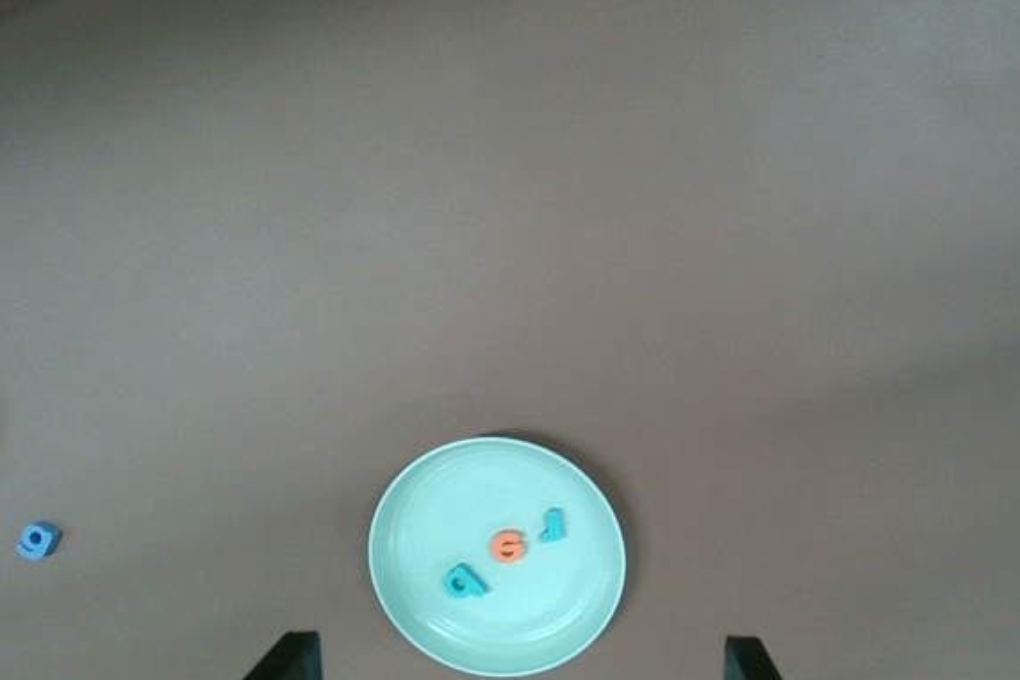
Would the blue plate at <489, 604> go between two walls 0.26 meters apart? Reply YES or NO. YES.
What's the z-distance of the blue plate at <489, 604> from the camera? 0.560 meters.
